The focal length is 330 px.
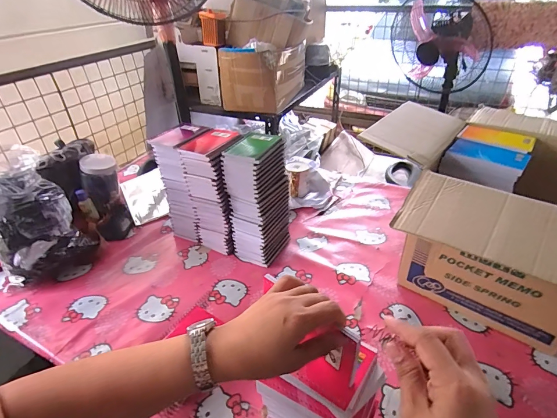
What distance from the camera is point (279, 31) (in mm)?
1177

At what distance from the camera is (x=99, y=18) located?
220.3 centimetres

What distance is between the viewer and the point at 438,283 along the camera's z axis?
68.5 centimetres

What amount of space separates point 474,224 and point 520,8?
1406mm

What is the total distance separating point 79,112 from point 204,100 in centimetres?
44.6

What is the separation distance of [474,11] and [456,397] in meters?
1.713

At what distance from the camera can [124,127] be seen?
1.256 metres

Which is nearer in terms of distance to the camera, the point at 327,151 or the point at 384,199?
the point at 384,199

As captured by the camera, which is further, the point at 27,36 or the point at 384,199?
the point at 27,36

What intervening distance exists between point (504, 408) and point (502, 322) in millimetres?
154

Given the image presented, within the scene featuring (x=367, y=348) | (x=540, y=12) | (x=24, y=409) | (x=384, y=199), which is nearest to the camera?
(x=24, y=409)

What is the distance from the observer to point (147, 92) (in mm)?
1319

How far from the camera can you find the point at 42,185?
0.760m

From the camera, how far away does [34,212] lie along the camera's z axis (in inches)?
28.72

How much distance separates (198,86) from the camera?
132.6 cm

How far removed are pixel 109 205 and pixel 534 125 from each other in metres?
1.133

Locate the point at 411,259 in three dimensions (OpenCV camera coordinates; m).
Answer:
(0.279, 0.107, 0.700)

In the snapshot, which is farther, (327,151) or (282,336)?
(327,151)

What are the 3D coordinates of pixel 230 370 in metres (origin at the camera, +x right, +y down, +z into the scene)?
(-0.045, 0.150, 0.309)

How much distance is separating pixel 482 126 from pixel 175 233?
2.628 feet

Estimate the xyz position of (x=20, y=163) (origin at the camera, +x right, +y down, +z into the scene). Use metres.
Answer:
(-0.619, -0.108, 0.799)

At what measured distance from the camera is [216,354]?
311 millimetres

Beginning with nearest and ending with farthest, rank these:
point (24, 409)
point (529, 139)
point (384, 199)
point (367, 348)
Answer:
point (24, 409) < point (367, 348) < point (529, 139) < point (384, 199)
